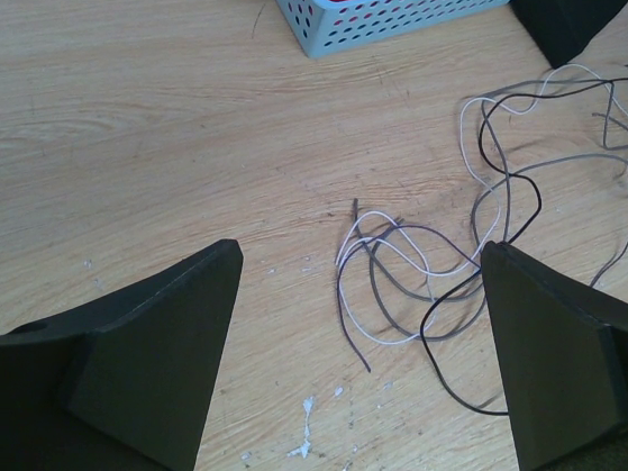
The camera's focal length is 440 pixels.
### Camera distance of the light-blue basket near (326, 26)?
It's roughly 0.361 m from the lens.

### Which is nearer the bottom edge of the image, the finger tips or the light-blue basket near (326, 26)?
The finger tips are nearer the bottom of the image than the light-blue basket near (326, 26).

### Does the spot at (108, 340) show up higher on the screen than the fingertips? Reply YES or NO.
NO.

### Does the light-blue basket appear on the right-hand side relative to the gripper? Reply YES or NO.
NO.

